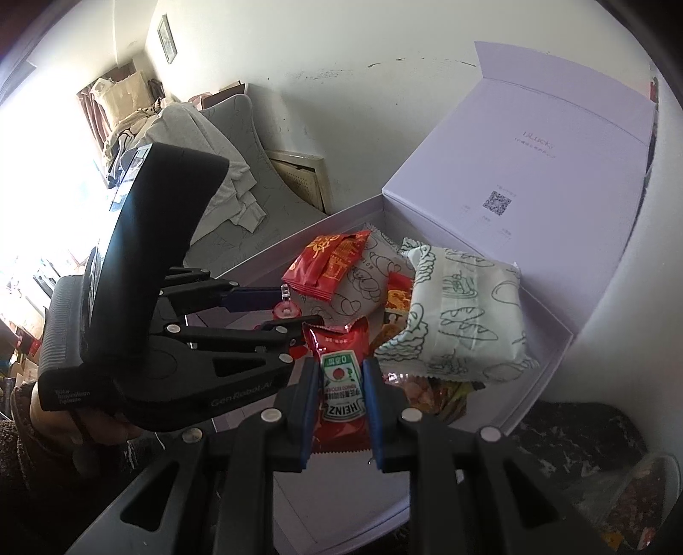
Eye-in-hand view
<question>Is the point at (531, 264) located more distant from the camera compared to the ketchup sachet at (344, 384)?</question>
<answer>yep</answer>
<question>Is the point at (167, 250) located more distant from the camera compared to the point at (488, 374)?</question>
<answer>nope</answer>
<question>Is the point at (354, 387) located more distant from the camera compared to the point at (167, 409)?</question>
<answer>yep</answer>
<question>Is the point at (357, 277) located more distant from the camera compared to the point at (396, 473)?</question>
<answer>yep</answer>
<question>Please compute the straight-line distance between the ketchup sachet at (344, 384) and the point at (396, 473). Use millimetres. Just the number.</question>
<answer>94</answer>
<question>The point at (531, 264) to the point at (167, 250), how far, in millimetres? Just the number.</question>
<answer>211</answer>
